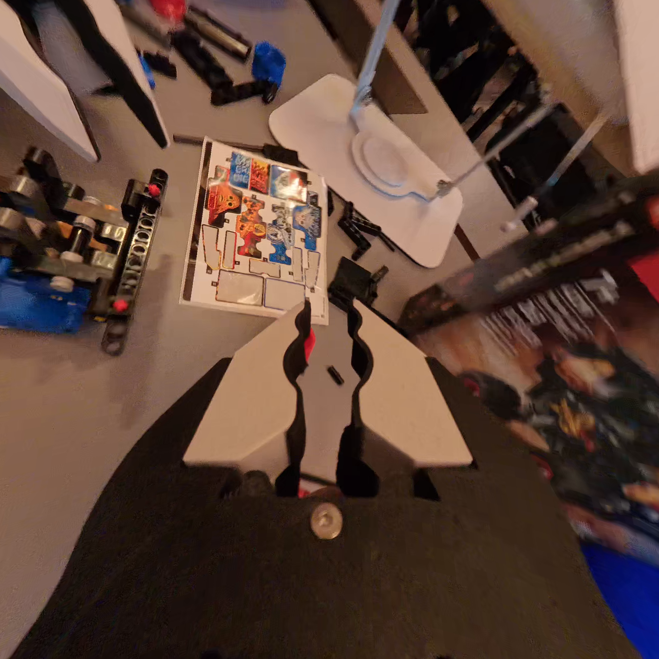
(1) Range to pixel (384,217)? Tell me briefly.
Solution: Roughly 29.0 cm from the viewpoint.
(2) Distance of pixel (257,444) from the lens? Answer in a sentence.
Solution: I'd estimate 6.6 cm.
(3) How far does pixel (77,71) lie from the point of view of this shot? Answer in a sentence.
Solution: I'd estimate 16.0 cm.
(4) Depth of pixel (465,9) from the viewer? Answer in a sentence.
Solution: The camera is 127.3 cm from pixel (465,9).
(5) Which lies at a shorter distance from the camera: pixel (603,213) or pixel (166,302)? Answer in a sentence.
Solution: The nearer one is pixel (603,213).
